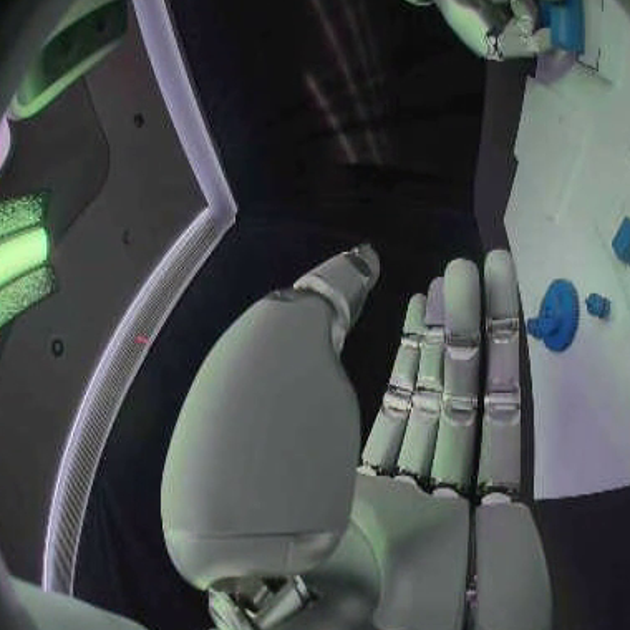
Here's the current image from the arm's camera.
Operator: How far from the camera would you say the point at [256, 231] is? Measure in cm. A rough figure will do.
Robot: 124 cm.
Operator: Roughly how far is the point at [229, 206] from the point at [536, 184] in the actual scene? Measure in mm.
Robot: 1400 mm.
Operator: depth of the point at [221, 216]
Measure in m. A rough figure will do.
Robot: 1.28 m.
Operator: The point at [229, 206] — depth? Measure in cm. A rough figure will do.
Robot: 127 cm.
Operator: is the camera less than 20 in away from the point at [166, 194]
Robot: No.
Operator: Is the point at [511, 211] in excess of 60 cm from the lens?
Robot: No.
